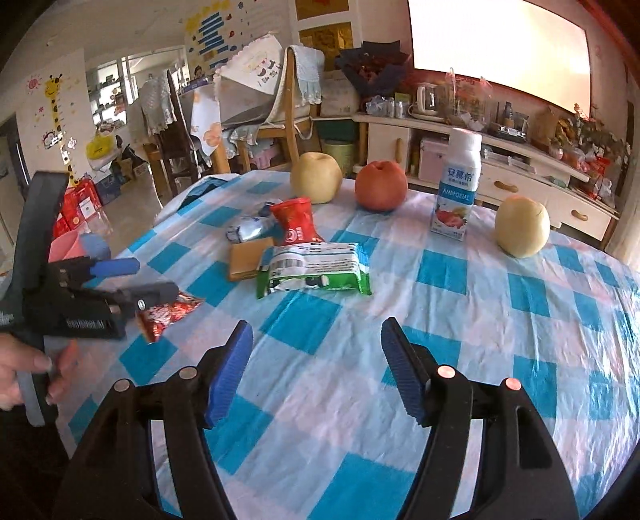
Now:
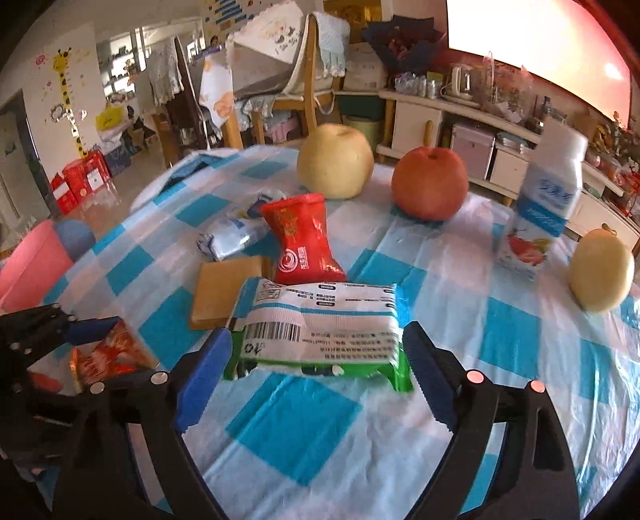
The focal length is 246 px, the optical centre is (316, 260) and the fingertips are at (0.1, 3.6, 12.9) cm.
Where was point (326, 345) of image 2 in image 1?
[317, 267]
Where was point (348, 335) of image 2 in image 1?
[329, 263]
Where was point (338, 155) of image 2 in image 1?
[318, 172]
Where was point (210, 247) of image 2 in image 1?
[238, 233]
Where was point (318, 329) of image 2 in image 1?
[312, 262]
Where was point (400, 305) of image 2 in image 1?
[360, 253]
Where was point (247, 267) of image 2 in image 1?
[264, 243]
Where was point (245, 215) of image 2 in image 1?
[257, 215]
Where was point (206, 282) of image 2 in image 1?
[237, 254]
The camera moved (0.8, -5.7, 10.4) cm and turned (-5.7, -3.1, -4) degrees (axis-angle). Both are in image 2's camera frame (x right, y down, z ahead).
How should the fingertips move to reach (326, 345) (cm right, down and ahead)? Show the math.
Match in image 1: (317, 267)
Lens distortion: small
Corrected for the turn = (317, 267) rotated by (5.7, 3.1, 4) degrees = (331, 243)
Parallax in y = 243 − 345 = -102 px
Pixels from centre = 243 − 260 = -17 px
Depth = (focal length × move down − pixels from centre × move ahead) ÷ parallax = (246 × (-5.7) − (-17) × 10.4) ÷ (-102) = (-1402.2 − (-176.8)) ÷ (-102) = -1225.4 ÷ (-102) = 12.0 cm
Right of the camera ≈ 0.5 cm
Down from the camera ≈ 4.3 cm
From the fingertips = (right, down, depth) − fingertips = (0.5, 4.3, 12.0) − (0.1, 3.6, 12.9) = (0.4, 0.7, -0.9) cm
If I closed now, would that point be between the fingertips? yes
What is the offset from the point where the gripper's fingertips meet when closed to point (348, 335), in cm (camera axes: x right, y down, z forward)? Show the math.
Match in image 1: (329, 263)
Lens distortion: small
Corrected for the turn = (329, 263) rotated by (5.7, 3.1, 4) degrees = (343, 240)
Parallax in y = 240 − 335 = -95 px
Pixels from centre = 240 − 260 = -20 px
Depth = (focal length × move down − pixels from centre × move ahead) ÷ parallax = (246 × (-5.7) − (-20) × 10.4) ÷ (-95) = (-1402.2 − (-208)) ÷ (-95) = -1194.2 ÷ (-95) = 12.6 cm
Right of the camera = (x − centre x) × depth ÷ focal length = (348 − 316) × 12.6 ÷ 246 = 1.6 cm
Down from the camera = (y − centre y) × depth ÷ focal length = (335 − 260) × 12.6 ÷ 246 = 3.8 cm
From the fingertips = (right, down, depth) − fingertips = (1.6, 3.8, 12.6) − (0.1, 3.6, 12.9) = (1.5, 0.2, -0.3) cm
If I closed now, would that point be between the fingertips? yes
